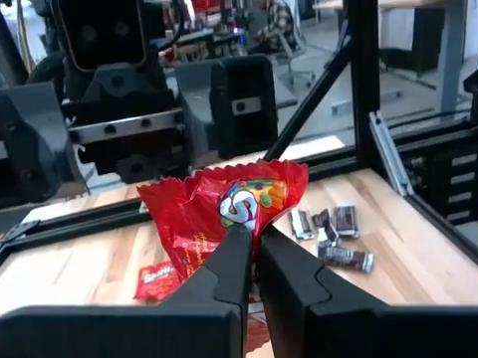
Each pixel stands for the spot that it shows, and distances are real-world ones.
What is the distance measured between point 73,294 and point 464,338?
542mm

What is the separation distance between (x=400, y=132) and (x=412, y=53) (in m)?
3.338

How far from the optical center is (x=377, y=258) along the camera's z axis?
16.47 inches

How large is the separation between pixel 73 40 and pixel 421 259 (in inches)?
16.73

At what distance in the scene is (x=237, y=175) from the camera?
12.0 centimetres

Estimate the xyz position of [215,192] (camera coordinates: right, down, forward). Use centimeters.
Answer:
(-0.9, 0.5, 11.7)

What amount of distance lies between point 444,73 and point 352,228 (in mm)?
2247

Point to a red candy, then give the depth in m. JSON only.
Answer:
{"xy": [226, 215], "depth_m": 0.109}

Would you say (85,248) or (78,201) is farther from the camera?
(78,201)

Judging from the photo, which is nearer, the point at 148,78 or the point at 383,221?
the point at 148,78

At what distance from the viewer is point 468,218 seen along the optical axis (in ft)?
2.178

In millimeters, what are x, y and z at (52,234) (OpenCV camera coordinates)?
(-371, 110, 618)

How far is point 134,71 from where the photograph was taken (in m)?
0.187

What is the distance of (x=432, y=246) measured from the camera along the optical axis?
41.5 cm

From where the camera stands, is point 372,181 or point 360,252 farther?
point 372,181

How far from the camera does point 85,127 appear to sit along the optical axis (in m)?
0.171

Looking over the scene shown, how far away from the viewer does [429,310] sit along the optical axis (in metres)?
0.036

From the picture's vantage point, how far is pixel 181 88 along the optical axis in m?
0.170
